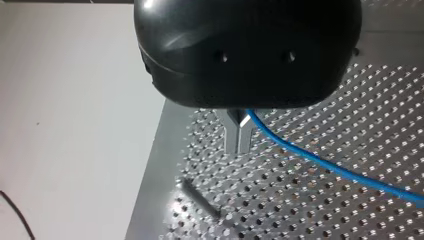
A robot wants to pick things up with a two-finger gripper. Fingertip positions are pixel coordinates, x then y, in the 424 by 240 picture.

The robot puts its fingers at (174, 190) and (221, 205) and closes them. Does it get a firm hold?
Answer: Yes

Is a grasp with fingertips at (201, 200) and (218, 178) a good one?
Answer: No

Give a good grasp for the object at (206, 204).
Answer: [[190, 211], [210, 189]]

